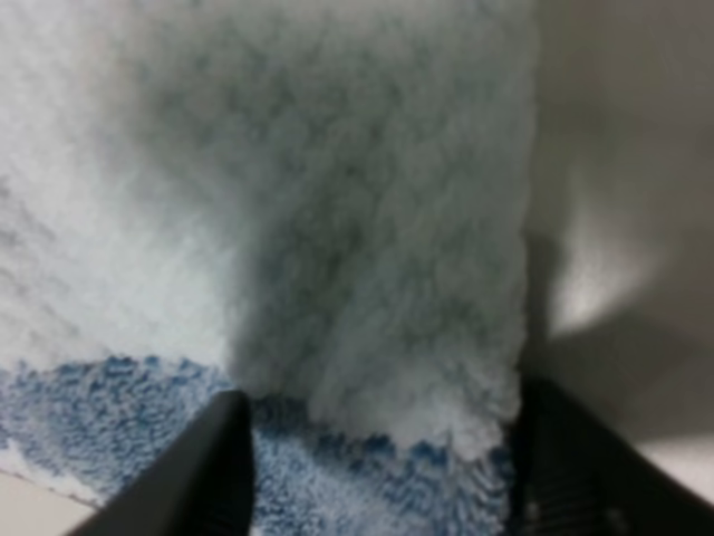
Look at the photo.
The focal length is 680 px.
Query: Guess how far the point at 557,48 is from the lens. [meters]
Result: 0.092 meters
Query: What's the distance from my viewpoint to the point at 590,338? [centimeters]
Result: 11.0 centimeters
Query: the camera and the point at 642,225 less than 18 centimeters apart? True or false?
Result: true
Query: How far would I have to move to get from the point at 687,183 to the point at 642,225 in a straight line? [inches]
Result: 0.3 inches
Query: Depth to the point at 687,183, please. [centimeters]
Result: 9.5 centimeters
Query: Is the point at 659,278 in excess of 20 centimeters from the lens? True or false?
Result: false
